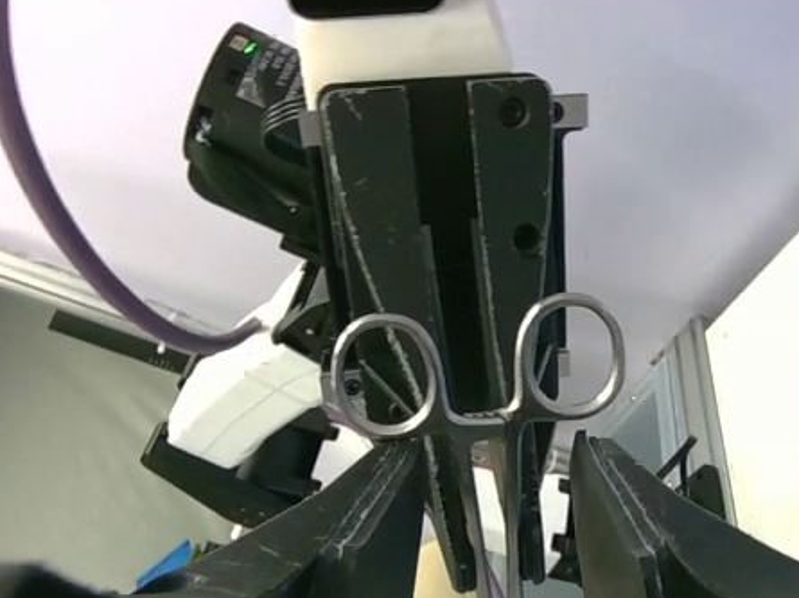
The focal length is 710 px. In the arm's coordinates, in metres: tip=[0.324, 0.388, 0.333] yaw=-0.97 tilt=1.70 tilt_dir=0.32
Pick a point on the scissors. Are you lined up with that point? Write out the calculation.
Scissors: pixel (500, 426)
Spot straight below the gripper: (485, 436)
Offset right in the picture ≈ 0.006 m
Offset up in the picture ≈ -0.003 m
Picture right, in the arm's axes = (cos(yaw), sin(yaw)) = (cos(-0.97), sin(-0.97)) = (0.565, -0.825)
Picture up, in the arm's axes = (-sin(yaw), cos(yaw)) = (0.825, 0.565)
Move = offset right * picture right + offset up * picture up = 0.006 * (0.565, -0.825) + (-0.003) * (0.825, 0.565) = (0.001, -0.007) m
Target = tip + move = (0.324, 0.388) + (0.001, -0.007) = (0.325, 0.381) m
Length of the move = sqrt(0.001^2 + (-0.007)^2) = 0.007 m
Lined up (within 0.02 m)? 0.007 < 0.02, so yes
